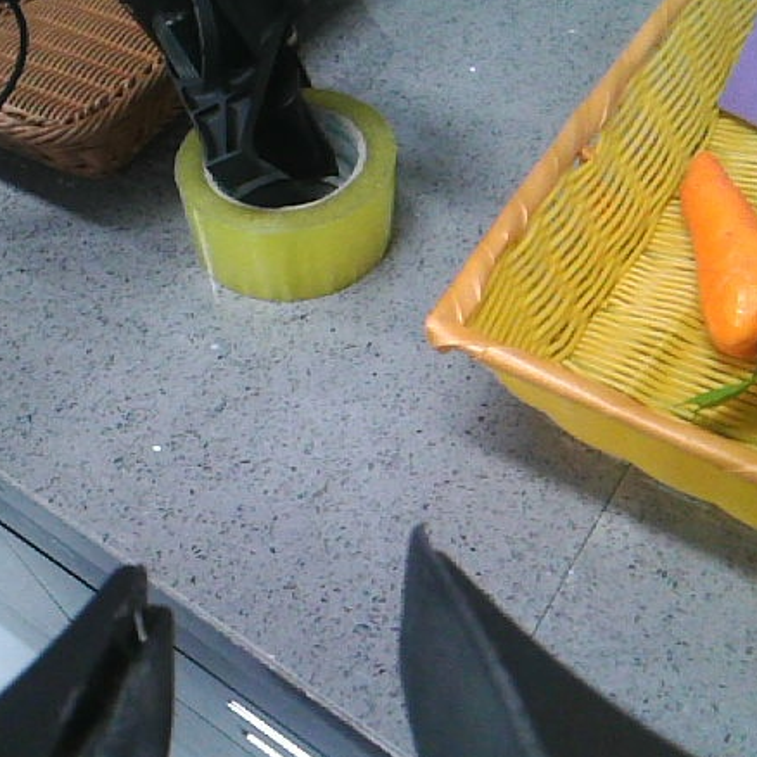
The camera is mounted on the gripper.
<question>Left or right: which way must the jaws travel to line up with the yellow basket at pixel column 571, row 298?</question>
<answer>Right.</answer>
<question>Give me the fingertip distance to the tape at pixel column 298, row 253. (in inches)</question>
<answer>Approx. 12.4 in.</answer>
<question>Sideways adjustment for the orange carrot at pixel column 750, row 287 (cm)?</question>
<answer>Right 18.7 cm.</answer>
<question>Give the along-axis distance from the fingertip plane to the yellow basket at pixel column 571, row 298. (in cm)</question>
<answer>Approx. 26.3 cm.</answer>
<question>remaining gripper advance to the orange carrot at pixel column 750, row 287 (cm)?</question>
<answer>Approx. 23.5 cm.</answer>
